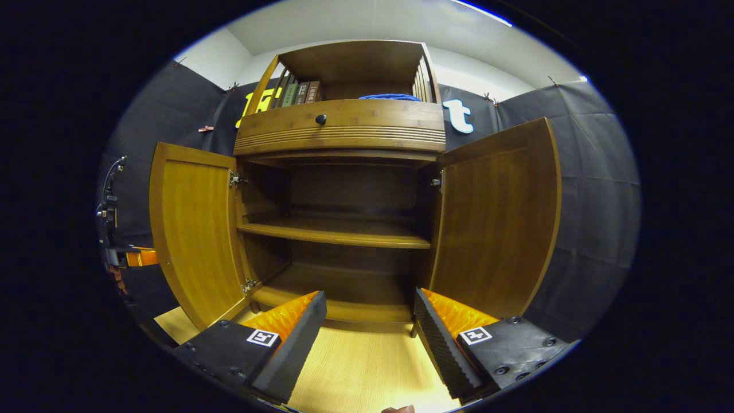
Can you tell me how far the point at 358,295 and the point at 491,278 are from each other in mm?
506

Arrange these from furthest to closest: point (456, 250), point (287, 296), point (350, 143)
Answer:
point (287, 296)
point (350, 143)
point (456, 250)

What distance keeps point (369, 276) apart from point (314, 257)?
261 millimetres

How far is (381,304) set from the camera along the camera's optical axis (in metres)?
0.539

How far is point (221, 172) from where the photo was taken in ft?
1.111

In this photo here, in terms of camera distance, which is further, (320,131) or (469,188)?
(320,131)

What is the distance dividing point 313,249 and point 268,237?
0.229 m

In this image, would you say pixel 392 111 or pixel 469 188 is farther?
pixel 392 111

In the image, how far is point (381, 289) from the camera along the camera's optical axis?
643 mm

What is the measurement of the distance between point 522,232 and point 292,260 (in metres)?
0.849

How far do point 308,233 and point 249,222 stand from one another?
0.701 feet

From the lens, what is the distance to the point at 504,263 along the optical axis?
0.563 ft

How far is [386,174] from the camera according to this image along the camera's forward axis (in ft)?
2.324

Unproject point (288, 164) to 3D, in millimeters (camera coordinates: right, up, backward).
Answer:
(-301, 198, -621)

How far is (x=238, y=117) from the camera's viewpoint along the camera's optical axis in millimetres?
735

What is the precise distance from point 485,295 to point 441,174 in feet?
0.916

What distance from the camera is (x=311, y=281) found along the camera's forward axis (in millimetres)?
649

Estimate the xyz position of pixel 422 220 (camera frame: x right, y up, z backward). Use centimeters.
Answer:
(16.7, -3.3, -54.8)

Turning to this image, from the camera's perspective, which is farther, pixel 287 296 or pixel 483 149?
pixel 287 296

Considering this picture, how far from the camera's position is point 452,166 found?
1.046ft

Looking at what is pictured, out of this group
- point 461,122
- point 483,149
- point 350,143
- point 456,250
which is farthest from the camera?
point 461,122

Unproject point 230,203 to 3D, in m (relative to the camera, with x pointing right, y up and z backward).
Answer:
(-0.364, 0.021, -0.387)

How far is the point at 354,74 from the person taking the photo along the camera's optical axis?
0.620m
